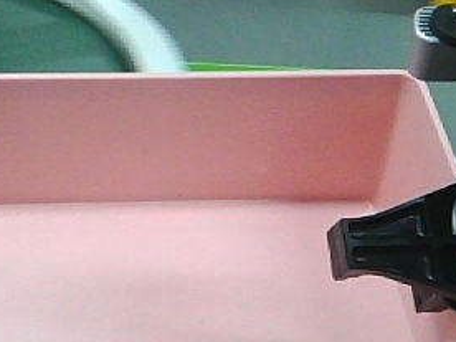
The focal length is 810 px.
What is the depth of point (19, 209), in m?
0.50
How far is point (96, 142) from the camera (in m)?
0.47
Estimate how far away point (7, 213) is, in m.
0.50
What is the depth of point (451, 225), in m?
0.33
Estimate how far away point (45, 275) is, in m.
0.46
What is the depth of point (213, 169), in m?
0.49
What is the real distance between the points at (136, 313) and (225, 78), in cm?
13.8
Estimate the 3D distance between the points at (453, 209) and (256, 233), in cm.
17.9
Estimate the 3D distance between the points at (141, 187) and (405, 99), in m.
0.17
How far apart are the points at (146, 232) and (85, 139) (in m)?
0.07
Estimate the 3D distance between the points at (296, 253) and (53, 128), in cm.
16.0
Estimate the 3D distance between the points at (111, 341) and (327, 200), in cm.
16.2
